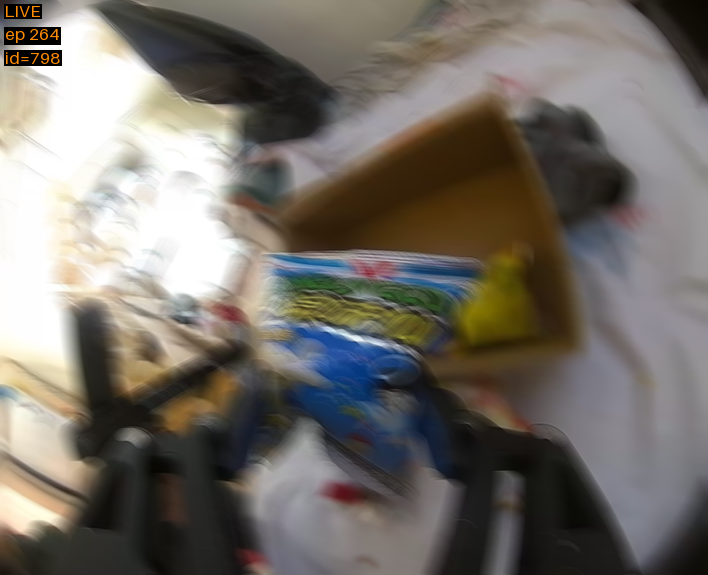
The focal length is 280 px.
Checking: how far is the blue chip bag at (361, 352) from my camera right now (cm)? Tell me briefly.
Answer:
The depth is 9cm.
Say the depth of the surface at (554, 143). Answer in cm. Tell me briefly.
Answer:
Estimated at 20cm.
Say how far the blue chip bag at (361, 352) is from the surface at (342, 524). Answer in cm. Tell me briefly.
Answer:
Close to 27cm.
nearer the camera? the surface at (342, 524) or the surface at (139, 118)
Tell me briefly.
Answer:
Pretty sure it's the surface at (342, 524).
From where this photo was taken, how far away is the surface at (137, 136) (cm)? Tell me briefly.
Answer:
I'd estimate 205cm.
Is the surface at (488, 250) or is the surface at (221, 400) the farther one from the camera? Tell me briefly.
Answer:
The surface at (221, 400) is further away.
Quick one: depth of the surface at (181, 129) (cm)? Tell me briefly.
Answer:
The camera is 246cm from the surface at (181, 129).
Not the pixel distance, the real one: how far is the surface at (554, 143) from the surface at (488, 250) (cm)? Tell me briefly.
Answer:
Approximately 14cm.
